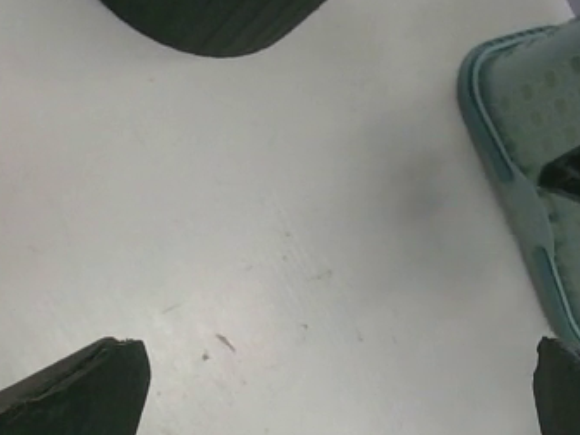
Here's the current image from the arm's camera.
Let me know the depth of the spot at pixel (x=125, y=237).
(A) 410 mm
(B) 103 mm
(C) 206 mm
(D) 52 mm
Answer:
(A) 410 mm
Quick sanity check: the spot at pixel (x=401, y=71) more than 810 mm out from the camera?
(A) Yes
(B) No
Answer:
(B) No
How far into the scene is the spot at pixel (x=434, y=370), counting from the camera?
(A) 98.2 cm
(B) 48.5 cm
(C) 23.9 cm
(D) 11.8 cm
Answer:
(B) 48.5 cm
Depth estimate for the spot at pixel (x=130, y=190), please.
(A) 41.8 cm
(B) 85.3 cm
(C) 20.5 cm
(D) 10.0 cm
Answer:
(A) 41.8 cm
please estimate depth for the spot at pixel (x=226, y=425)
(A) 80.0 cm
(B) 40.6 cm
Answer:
(B) 40.6 cm
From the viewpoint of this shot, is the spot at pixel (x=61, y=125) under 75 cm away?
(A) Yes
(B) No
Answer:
(A) Yes
